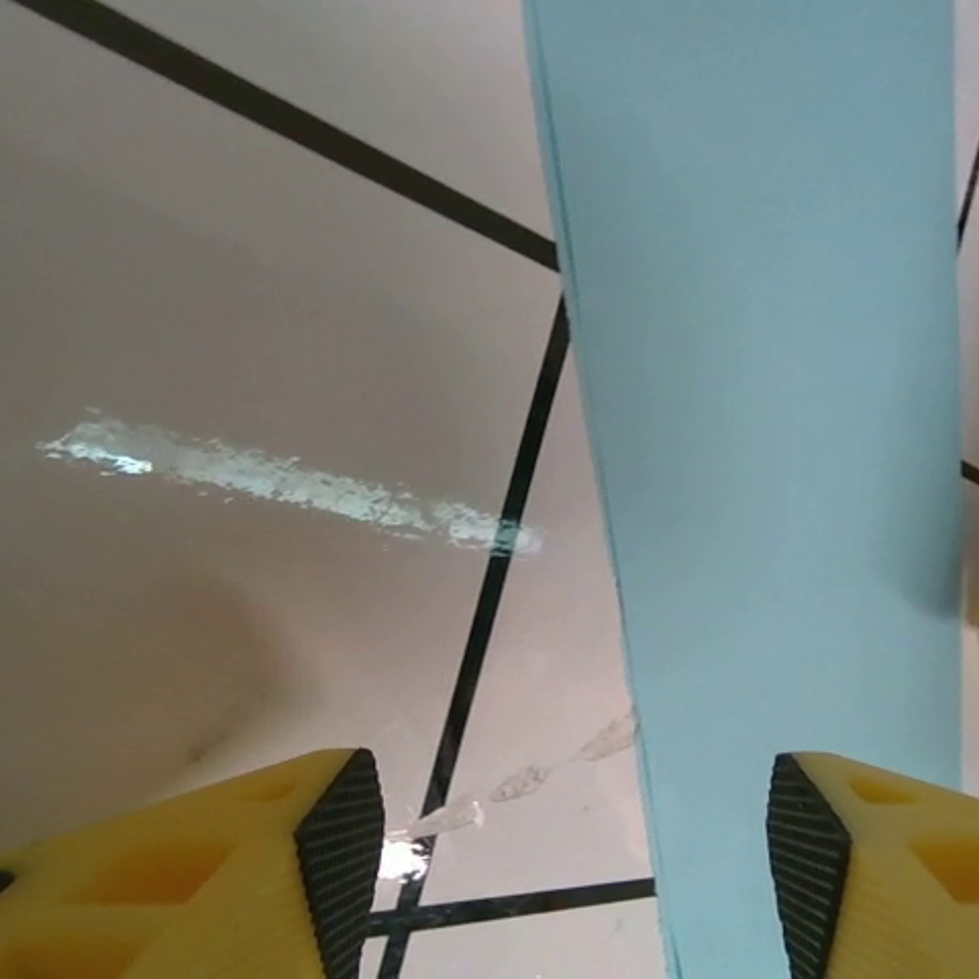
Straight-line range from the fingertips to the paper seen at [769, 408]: 8.5 cm.
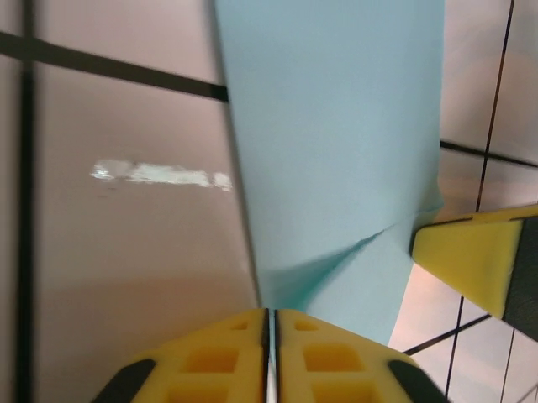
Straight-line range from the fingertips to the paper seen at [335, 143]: 6.0 cm.
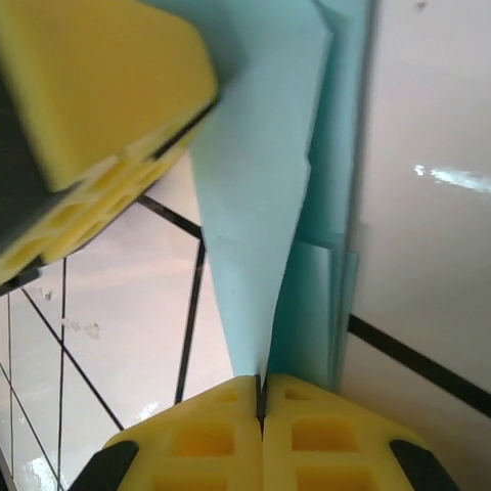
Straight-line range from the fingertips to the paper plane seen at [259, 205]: 4.4 cm.
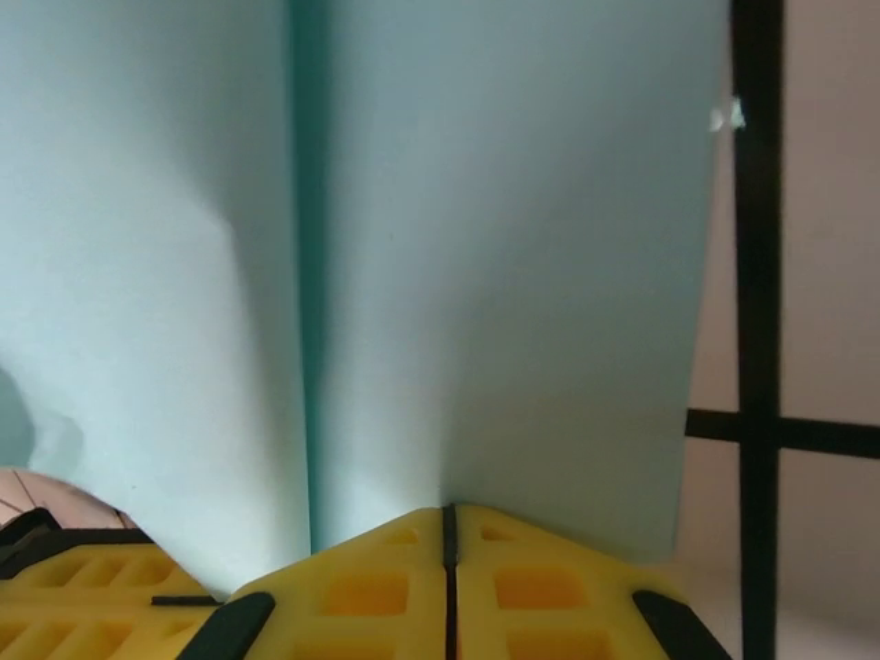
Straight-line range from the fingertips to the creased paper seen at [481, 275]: 4.8 cm.
